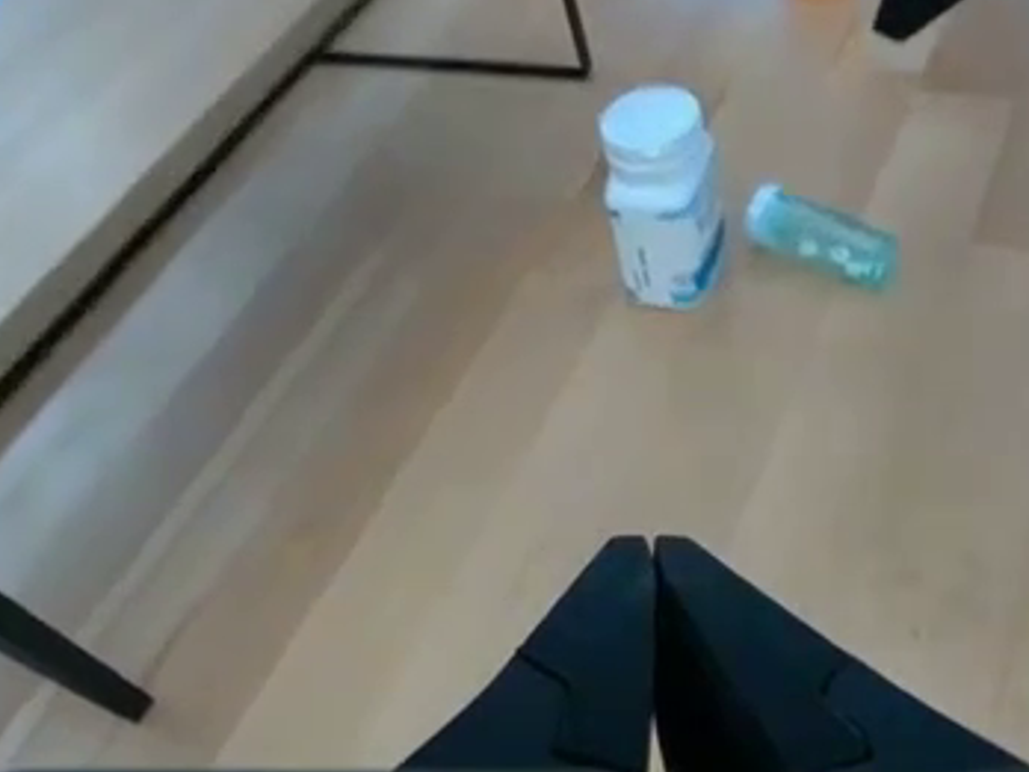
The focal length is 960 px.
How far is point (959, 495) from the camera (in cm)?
33.4
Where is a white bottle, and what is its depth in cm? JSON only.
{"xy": [660, 152], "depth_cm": 35.9}
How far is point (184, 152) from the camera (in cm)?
32.4
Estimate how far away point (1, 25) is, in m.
0.41
